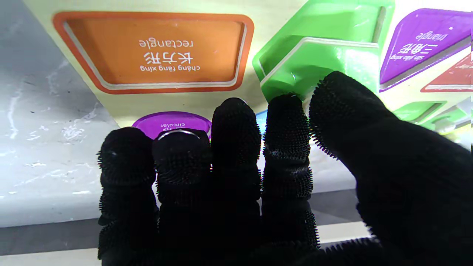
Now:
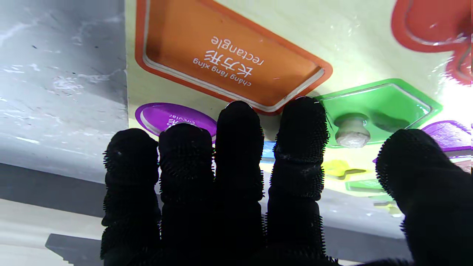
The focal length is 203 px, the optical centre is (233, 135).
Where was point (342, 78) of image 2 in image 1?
[265, 22]
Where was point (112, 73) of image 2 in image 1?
[94, 108]
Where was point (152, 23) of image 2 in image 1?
[88, 53]
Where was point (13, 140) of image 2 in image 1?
[71, 197]
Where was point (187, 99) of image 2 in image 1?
[160, 104]
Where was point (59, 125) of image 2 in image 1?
[92, 170]
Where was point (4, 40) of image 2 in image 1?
[12, 116]
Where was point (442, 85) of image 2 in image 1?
out of view
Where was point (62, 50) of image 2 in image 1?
[51, 105]
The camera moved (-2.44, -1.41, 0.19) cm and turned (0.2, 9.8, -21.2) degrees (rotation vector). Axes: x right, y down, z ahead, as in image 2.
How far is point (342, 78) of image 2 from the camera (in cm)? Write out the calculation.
Same point in image 1: (265, 22)
Lens distortion: small
Corrected for the turn = (265, 22) rotated by (-0.2, -9.8, 21.2) degrees = (268, 38)
Parallax in x = 268 - 342 = -74 px
Pixels from centre = 268 - 233 = 35 px
Depth = (focal length * move right - pixels from centre * move ahead) / parallax = (203 * (-2.44) - 35 * 0.19) / (-74) = (-495.32 - 6.65) / (-74) = -501.97 / (-74) = 6.8 cm
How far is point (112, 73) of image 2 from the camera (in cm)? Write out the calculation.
Same point in image 1: (94, 108)
Lens distortion: small
Corrected for the turn = (94, 108) rotated by (-0.2, -9.8, 21.2) degrees = (60, 43)
Parallax in x = 60 - 112 = -52 px
Pixels from centre = 60 - 233 = -173 px
Depth = (focal length * move right - pixels from centre * move ahead) / parallax = (203 * (-2.44) - (-173) * 0.19) / (-52) = (-495.32 - (-32.87)) / (-52) = -462.45 / (-52) = 8.9 cm
